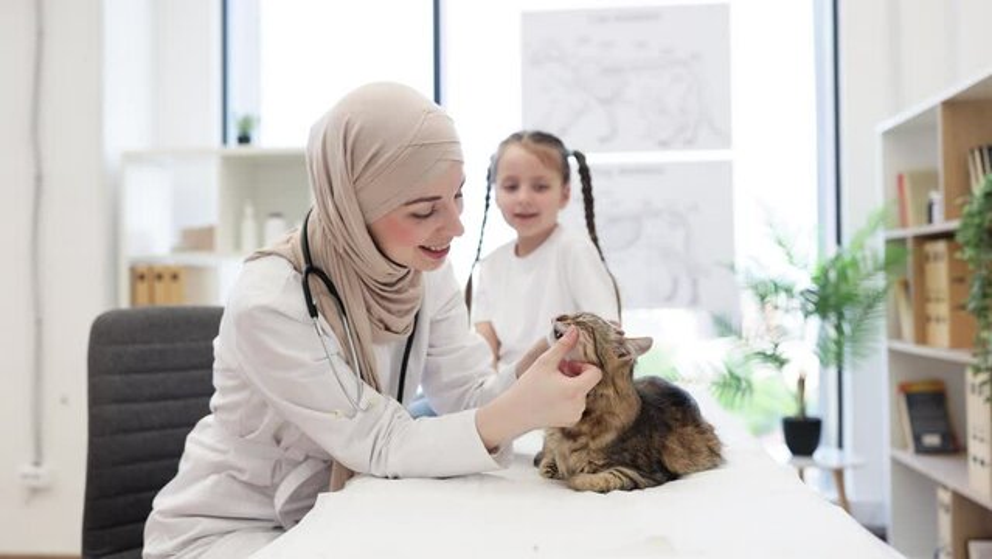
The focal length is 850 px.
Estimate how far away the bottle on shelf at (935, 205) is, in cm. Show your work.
Edges: (935, 190), (935, 224)
Real size: about 13.6 cm
Apparent size = 224 - 190 = 34 px
Depth = focal length * real size / apparent size = 850 * 13.6 / 34 = 340.0 cm
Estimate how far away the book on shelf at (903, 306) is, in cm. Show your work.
Edges: (900, 278), (908, 342)
Real size: about 28.0 cm
Apparent size = sqrt((908 - 900)^2 + (342 - 278)^2) = 64 px
Depth = focal length * real size / apparent size = 850 * 28.0 / 64 = 371.9 cm
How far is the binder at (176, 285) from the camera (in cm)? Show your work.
Edges: (174, 265), (175, 304)
Real size: about 18.6 cm
Apparent size = sqrt((175 - 174)^2 + (304 - 265)^2) = 39 px
Depth = focal length * real size / apparent size = 850 * 18.6 / 39 = 405.4 cm
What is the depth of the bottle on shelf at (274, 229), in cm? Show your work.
Edges: (273, 212), (273, 245)
Real size: about 15.8 cm
Apparent size = 245 - 212 = 33 px
Depth = focal length * real size / apparent size = 850 * 15.8 / 33 = 407.0 cm
